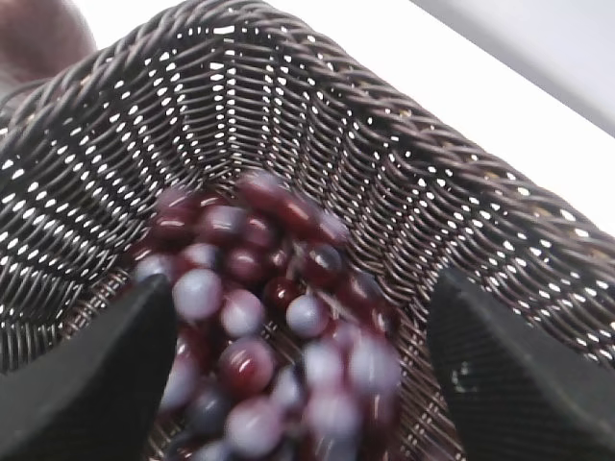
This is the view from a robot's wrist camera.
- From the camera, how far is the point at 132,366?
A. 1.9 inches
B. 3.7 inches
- B
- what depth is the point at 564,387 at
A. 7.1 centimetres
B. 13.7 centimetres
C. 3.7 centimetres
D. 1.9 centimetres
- A
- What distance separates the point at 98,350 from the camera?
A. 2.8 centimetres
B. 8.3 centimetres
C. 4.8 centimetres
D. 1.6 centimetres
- B
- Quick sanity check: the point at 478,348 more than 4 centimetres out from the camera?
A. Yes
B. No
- A
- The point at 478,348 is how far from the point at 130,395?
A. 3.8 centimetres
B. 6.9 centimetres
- B
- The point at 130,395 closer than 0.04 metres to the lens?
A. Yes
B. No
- B
